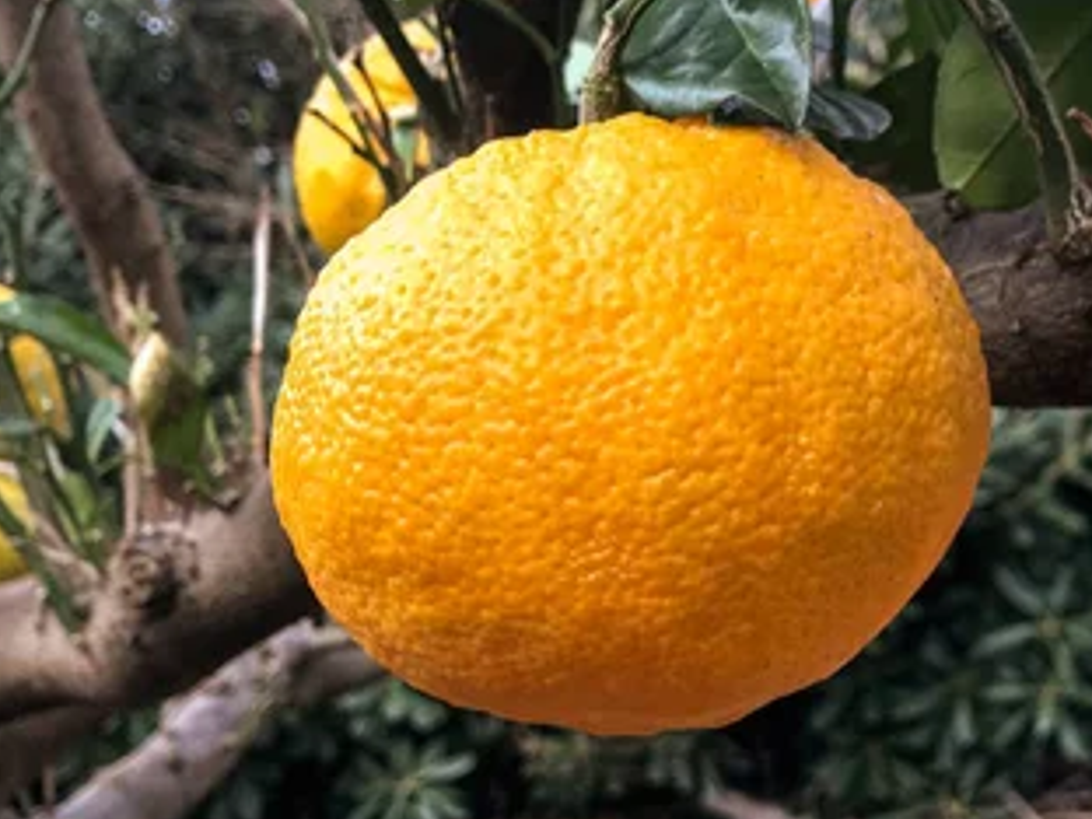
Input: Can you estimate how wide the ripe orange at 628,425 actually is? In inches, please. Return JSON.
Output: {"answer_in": 3.4}
